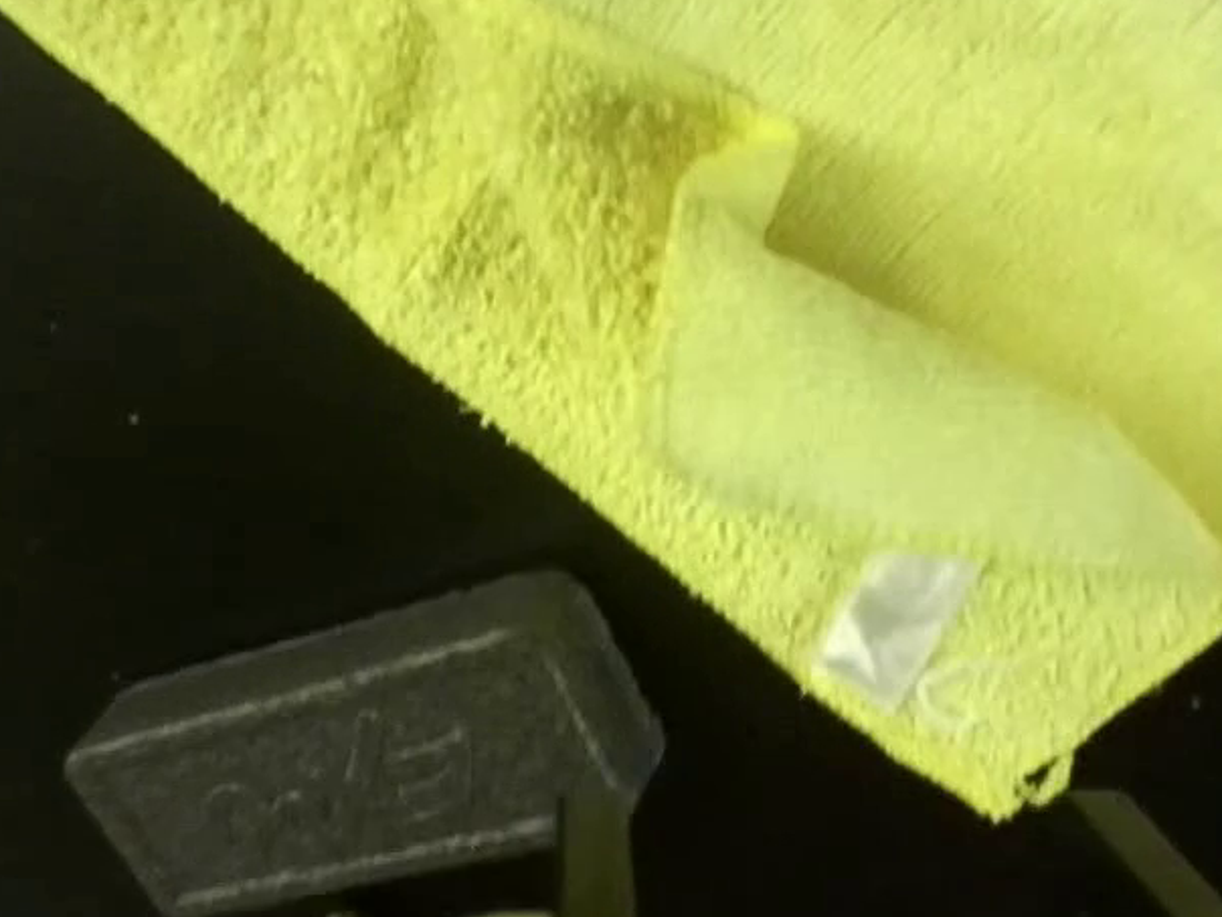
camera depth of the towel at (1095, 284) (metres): 0.242
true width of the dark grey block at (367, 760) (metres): 0.056
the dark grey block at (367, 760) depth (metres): 0.315
